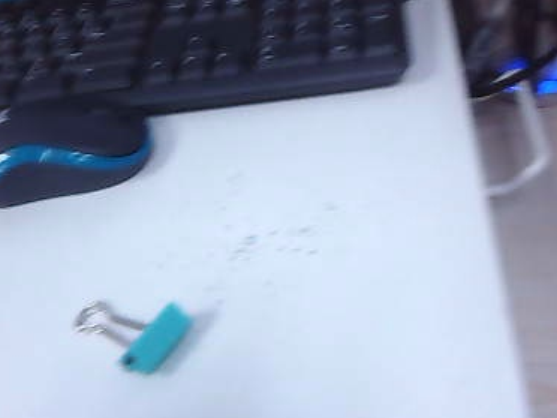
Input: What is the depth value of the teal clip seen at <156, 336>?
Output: 24.3 cm.
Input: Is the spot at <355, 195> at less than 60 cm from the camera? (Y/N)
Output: Y.
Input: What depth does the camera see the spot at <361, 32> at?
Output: 36.9 cm.
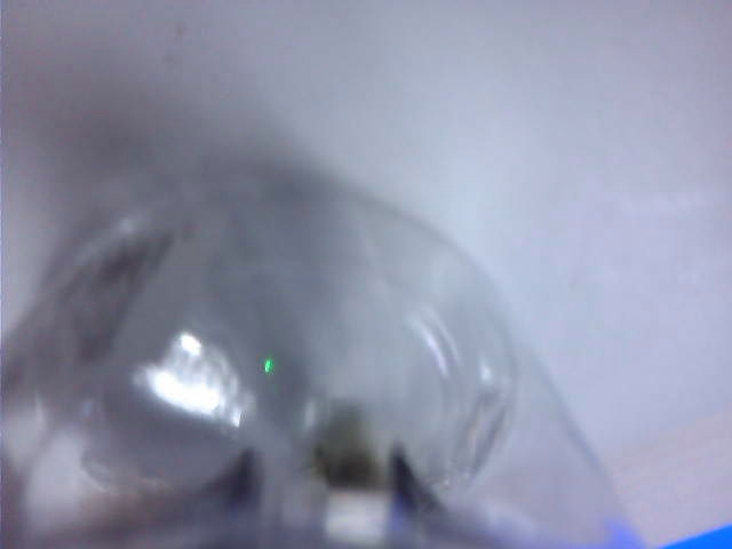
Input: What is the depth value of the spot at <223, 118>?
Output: 8.1 cm.
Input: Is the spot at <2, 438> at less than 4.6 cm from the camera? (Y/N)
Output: N.
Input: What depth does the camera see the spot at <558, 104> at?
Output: 8.4 cm.
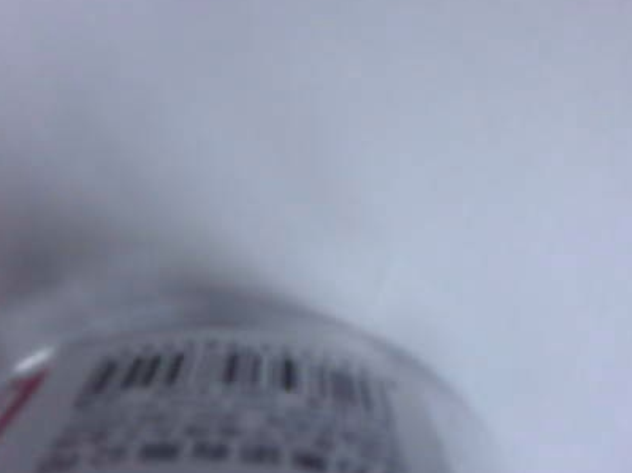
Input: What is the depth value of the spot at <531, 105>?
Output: 9.3 cm.
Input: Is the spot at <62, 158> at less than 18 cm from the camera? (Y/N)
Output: Y.
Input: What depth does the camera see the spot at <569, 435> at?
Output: 10.4 cm.
